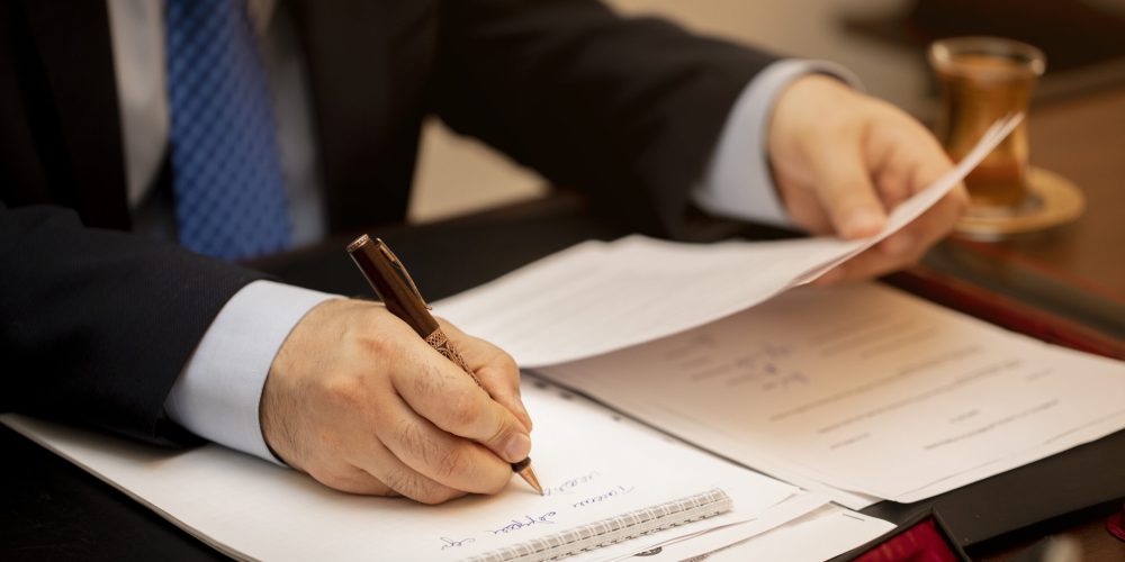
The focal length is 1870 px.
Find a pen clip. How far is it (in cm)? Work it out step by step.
Position in the image: (402, 271)
Edges: (377, 238), (430, 309)
Apparent size = √((430 - 377)² + (309 - 238)²) = 89 px
Actual size ≈ 3.6 cm
Distance from the camera = focal length × actual size / apparent size = 1870 × 3.6 / 89 = 75.6 cm
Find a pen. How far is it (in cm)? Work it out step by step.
Position in the image: (413, 313)
Edges: (359, 238), (541, 492)
Apparent size = √((541 - 359)² + (492 - 238)²) = 312 px
Actual size ≈ 11.9 cm
Distance from the camera = focal length × actual size / apparent size = 1870 × 11.9 / 312 = 71.3 cm
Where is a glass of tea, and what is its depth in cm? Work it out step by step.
Position in the image: (981, 105)
Edges: (979, 37), (999, 215)
Apparent size = √((999 - 979)² + (215 - 37)²) = 179 px
Actual size ≈ 9.6 cm
Distance from the camera = focal length × actual size / apparent size = 1870 × 9.6 / 179 = 100.3 cm
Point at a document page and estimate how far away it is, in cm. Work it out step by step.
Position in the image: (659, 282)
Edges: (461, 327), (1015, 125)
Apparent size = √((1015 - 461)² + (327 - 125)²) = 590 px
Actual size ≈ 26.8 cm
Distance from the camera = focal length × actual size / apparent size = 1870 × 26.8 / 590 = 84.9 cm
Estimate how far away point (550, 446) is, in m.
0.75
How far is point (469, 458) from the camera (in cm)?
69.3
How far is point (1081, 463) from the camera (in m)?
0.74
